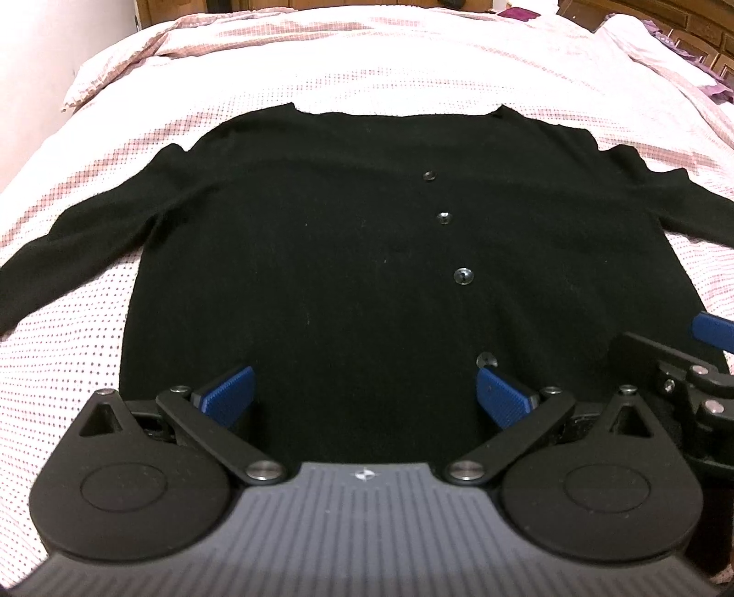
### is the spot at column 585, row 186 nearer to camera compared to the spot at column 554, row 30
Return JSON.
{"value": true}

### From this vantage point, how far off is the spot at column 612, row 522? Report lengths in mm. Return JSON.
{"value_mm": 36}

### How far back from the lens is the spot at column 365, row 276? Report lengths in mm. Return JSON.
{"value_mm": 200}

